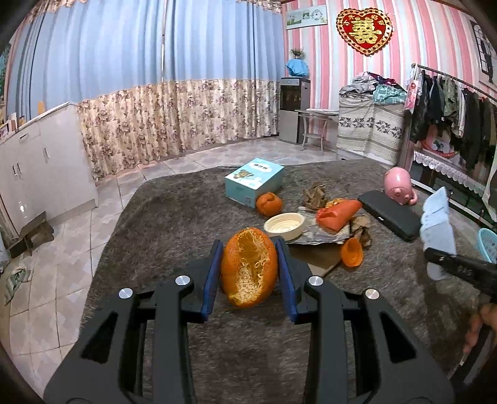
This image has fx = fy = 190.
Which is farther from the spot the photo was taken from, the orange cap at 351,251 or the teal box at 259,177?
teal box

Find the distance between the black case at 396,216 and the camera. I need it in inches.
11.5

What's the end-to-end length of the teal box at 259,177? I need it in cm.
12.0

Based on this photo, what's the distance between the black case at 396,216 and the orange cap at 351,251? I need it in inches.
6.6

